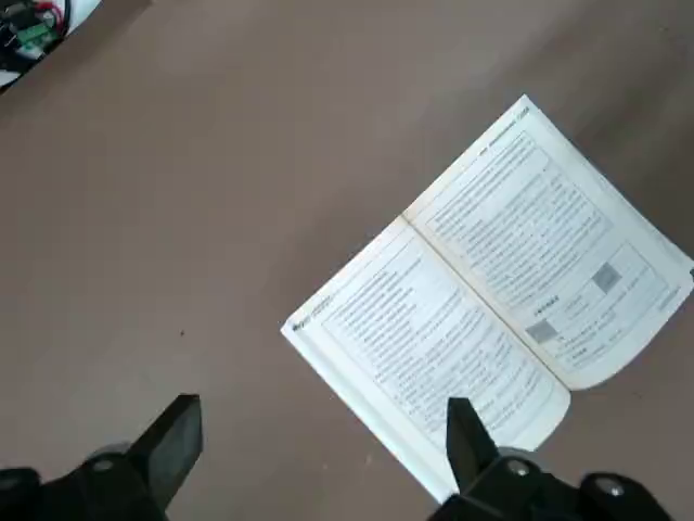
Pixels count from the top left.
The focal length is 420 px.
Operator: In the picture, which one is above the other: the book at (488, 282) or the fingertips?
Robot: The book at (488, 282)
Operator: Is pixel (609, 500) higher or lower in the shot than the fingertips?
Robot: Lower
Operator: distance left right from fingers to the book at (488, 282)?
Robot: Right 136 mm
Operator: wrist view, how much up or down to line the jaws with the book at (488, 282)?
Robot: Up 4 mm
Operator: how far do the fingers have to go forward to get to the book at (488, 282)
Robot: About 247 mm
